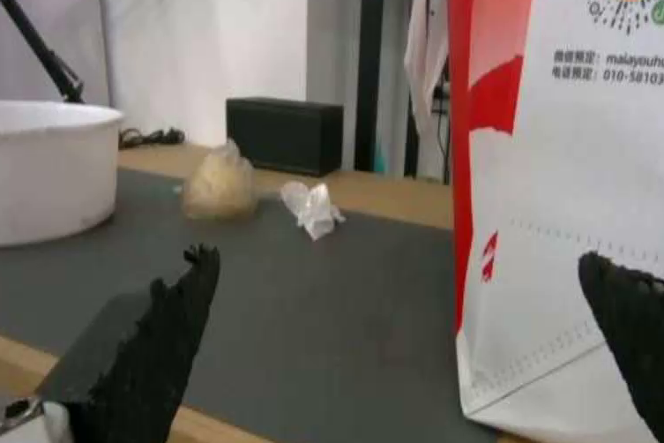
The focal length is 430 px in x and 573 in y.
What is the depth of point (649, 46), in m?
0.195
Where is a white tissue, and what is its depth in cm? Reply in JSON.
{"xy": [313, 208], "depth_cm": 53.4}
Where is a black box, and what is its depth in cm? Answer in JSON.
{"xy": [289, 136], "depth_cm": 80.7}
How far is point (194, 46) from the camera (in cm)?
98.4
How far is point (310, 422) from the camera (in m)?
0.268
